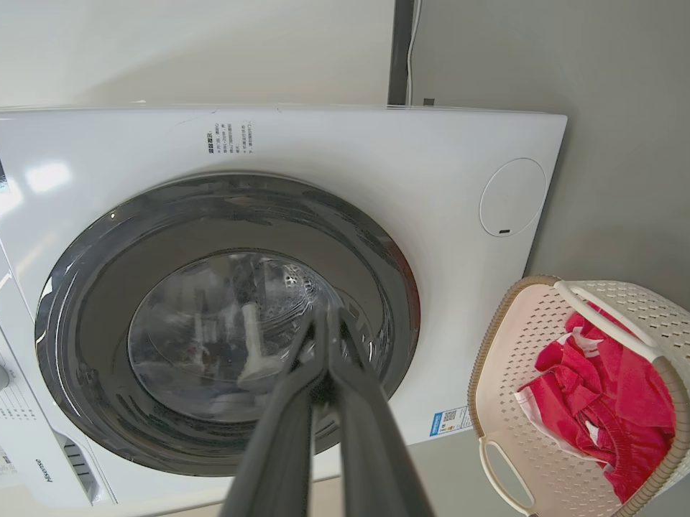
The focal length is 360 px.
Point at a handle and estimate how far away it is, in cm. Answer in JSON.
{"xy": [648, 352], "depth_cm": 28.4}
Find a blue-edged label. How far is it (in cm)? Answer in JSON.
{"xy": [450, 421], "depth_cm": 71.6}
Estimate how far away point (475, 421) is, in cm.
54.7
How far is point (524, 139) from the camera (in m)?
0.462
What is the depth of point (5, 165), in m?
0.336
